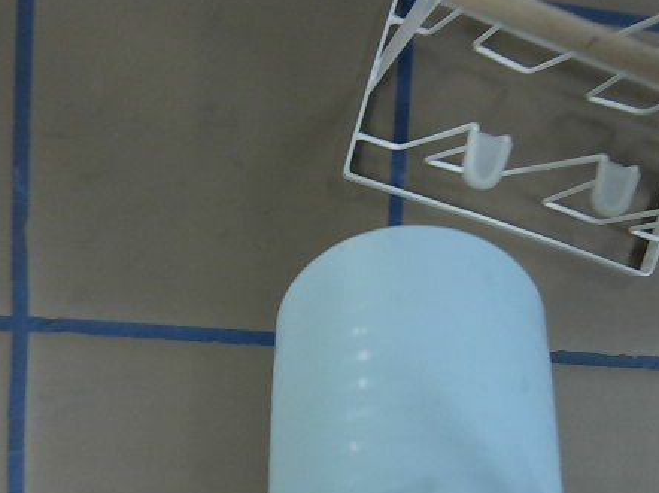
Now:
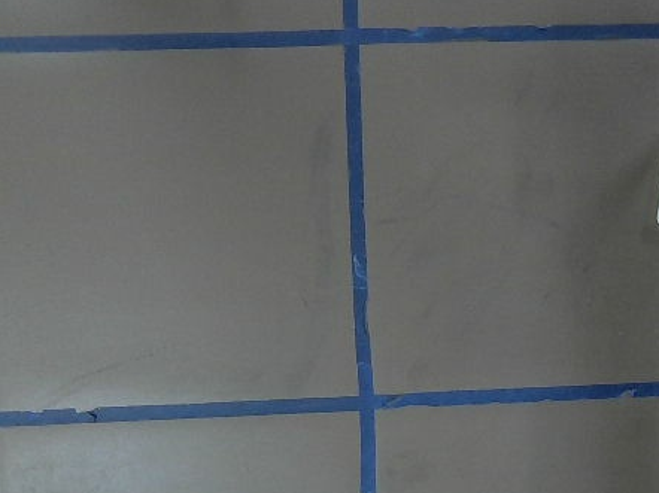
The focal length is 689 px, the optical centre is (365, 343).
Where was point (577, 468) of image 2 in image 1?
[241, 412]
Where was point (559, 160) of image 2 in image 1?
[247, 97]
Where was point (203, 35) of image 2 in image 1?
out of view
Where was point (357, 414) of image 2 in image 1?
[8, 335]
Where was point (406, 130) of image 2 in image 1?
[83, 41]
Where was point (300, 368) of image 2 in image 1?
out of view
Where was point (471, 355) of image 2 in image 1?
[138, 286]
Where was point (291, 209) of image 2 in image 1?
out of view
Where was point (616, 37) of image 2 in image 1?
out of view
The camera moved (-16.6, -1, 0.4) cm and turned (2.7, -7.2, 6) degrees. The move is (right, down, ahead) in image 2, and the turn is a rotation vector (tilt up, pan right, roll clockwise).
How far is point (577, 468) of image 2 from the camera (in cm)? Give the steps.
In image 1: (241, 412)
Lens distortion: small
Corrected for the turn = (241, 412) rotated by (-2.7, 7.2, -6) degrees = (338, 452)
Disparity in x = 338 - 577 = -239 px
Pixels from centre = 338 - 365 = -27 px
Depth = (focal length * move right - pixels from centre * move ahead) / disparity = (689 * (-16.6) - (-27) * 0.4) / (-239) = (-11437.4 - (-10.8)) / (-239) = -11426.6 / (-239) = 47.8 cm
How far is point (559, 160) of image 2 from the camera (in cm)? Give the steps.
In image 1: (247, 97)
Lens distortion: small
Corrected for the turn = (247, 97) rotated by (-2.7, 7.2, -6) degrees = (313, 145)
Disparity in x = 313 - 559 = -246 px
Pixels from centre = 313 - 365 = -52 px
Depth = (focal length * move right - pixels from centre * move ahead) / disparity = (689 * (-16.6) - (-52) * 0.4) / (-246) = (-11437.4 - (-20.8)) / (-246) = -11416.6 / (-246) = 46.4 cm
